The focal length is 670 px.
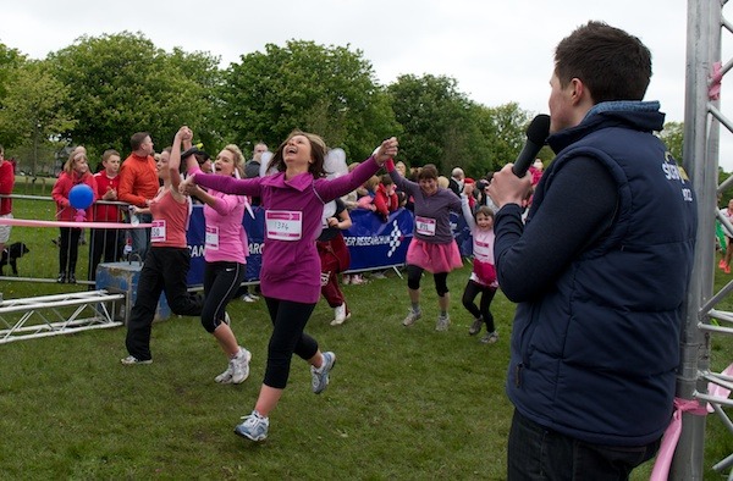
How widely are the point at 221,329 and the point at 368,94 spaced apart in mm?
55895

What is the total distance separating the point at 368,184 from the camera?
12.8 m

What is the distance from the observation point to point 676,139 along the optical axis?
5456cm

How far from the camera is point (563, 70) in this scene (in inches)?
78.0

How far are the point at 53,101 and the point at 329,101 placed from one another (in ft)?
68.4

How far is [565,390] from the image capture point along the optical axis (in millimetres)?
1862

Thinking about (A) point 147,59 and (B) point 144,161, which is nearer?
(B) point 144,161

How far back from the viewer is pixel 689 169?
2584 mm

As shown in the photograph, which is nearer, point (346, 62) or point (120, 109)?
point (120, 109)

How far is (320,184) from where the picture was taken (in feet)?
15.1

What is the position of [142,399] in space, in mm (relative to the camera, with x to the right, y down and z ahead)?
(-1781, 1267, 5348)

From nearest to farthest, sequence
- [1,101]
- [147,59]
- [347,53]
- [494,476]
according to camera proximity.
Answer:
[494,476], [1,101], [147,59], [347,53]

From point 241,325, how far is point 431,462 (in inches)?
162

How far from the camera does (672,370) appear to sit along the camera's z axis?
200 centimetres

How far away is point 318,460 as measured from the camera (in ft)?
14.6

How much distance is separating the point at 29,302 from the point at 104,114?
42.3 m

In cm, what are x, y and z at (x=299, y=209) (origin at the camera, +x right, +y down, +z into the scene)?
(-45, -21, 457)

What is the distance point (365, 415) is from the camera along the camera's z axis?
5.34 meters

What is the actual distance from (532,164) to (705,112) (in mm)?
786

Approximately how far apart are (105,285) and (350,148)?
51750 millimetres

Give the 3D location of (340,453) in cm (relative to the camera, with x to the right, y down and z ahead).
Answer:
(-18, 145, 459)

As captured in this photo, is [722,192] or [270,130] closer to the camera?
[722,192]

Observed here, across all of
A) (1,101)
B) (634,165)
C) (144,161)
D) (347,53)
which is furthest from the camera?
(347,53)
